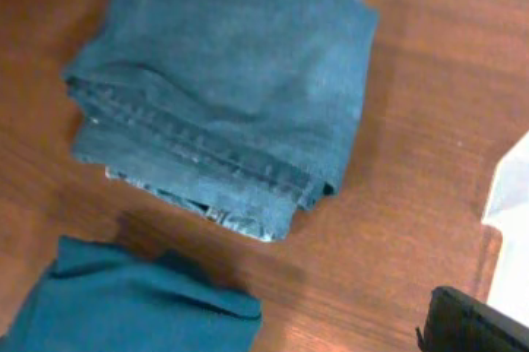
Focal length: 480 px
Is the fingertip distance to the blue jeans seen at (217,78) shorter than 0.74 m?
yes
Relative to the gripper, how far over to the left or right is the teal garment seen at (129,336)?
0.055 m left
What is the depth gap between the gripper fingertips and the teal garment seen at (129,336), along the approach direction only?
0.196 m
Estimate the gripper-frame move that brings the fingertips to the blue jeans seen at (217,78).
0.015 m right, 0.058 m down, 0.335 m forward
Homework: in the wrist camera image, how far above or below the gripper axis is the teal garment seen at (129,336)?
0.224 m down
